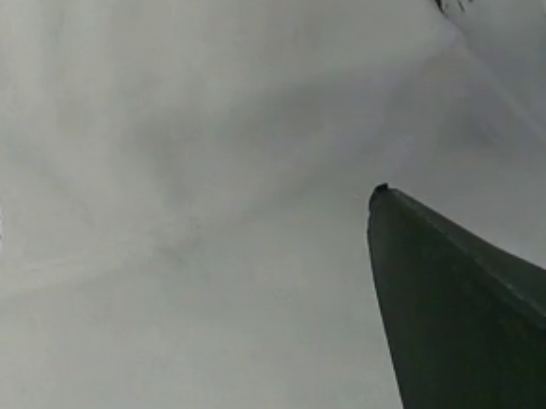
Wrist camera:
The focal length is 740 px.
In this image, is the surface at x=147, y=97 over 80 mm away from the camera?
A. No
B. Yes
Answer: B
Which one is more distant from the lens: the surface at x=537, y=65 or the surface at x=260, y=368?
A. the surface at x=537, y=65
B. the surface at x=260, y=368
Answer: B
Depth estimate for the surface at x=55, y=185, please.
A. 809 mm
B. 341 mm
C. 525 mm
D. 221 mm
Answer: D
Estimate the distance that separates the surface at x=55, y=185 and the surface at x=98, y=142.
A. 23 mm
B. 106 mm
C. 49 mm
Answer: A
Length of the straight line joining the surface at x=147, y=97 and the surface at x=537, y=65?
A. 169 mm
B. 500 mm
C. 98 mm
D. 290 mm
Answer: C
